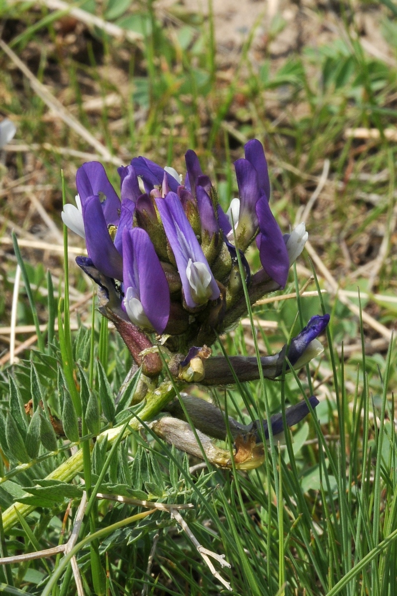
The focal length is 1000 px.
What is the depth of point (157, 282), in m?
0.148
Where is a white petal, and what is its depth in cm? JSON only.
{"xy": [199, 281], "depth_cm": 14.7}
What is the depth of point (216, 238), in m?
0.155
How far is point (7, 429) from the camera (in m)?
0.148
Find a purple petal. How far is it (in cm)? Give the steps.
Position in the image: (183, 244)
Opposite edges: (166, 194), (196, 306)
Size in pixels = √((196 - 166)² + (306 - 194)²) = 116 px
Physical size ≈ 1.7 cm
Depth = focal length · physical size / size in pixels = 1000 · 1.7 / 116 = 14.7 cm
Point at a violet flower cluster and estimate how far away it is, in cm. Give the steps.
Position in the image: (188, 270)
Opposite edges: (128, 166), (278, 430)
Size in pixels = √((278 - 128)² + (430 - 166)²) = 304 px
Physical size ≈ 4.7 cm
Depth = focal length · physical size / size in pixels = 1000 · 4.7 / 304 = 15.5 cm
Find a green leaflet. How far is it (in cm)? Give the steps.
Position in the image: (17, 406)
Opposite edges: (9, 374), (24, 437)
Size in pixels = √((24 - 9)² + (437 - 374)²) = 65 px
Physical size ≈ 1.0 cm
Depth = focal length · physical size / size in pixels = 1000 · 1.0 / 65 = 15.4 cm
